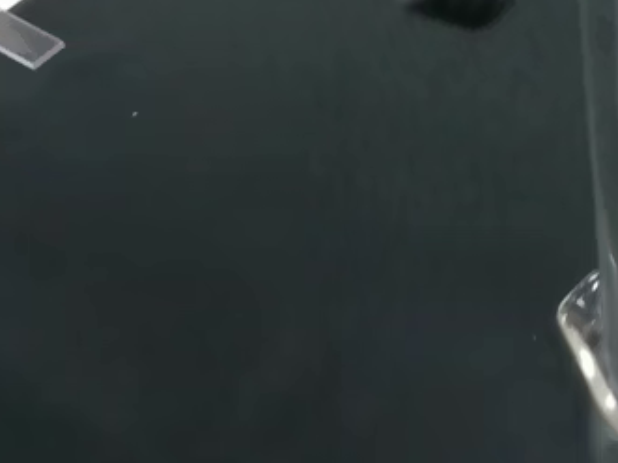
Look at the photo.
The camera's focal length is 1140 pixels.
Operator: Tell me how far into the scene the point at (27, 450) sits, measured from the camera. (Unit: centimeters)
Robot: About 36.6 centimeters.
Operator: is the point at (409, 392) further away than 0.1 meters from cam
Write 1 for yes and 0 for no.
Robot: 1
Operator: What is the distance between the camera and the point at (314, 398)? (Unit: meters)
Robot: About 0.360 meters.
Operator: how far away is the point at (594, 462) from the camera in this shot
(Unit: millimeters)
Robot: About 262 millimeters.
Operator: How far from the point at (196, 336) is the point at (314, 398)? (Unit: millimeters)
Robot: About 48 millimeters.
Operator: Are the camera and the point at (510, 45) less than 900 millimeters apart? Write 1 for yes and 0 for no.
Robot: 1
